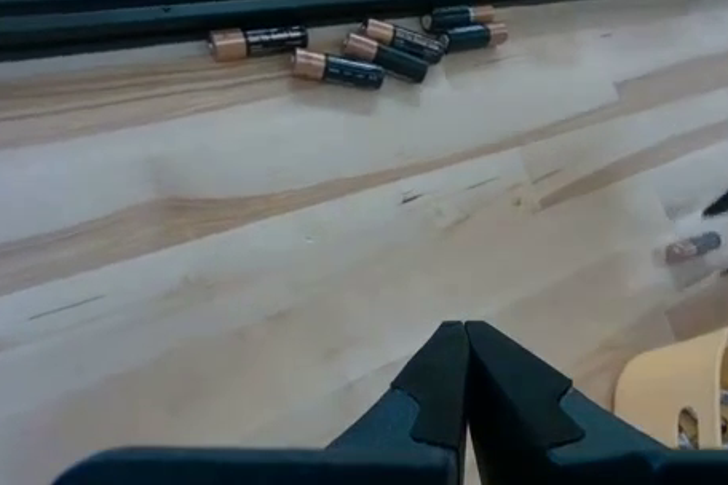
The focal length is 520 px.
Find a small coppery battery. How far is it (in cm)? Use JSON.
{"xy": [315, 66], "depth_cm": 26.8}
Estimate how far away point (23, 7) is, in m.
0.212
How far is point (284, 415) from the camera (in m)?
0.232
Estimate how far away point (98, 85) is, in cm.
22.9
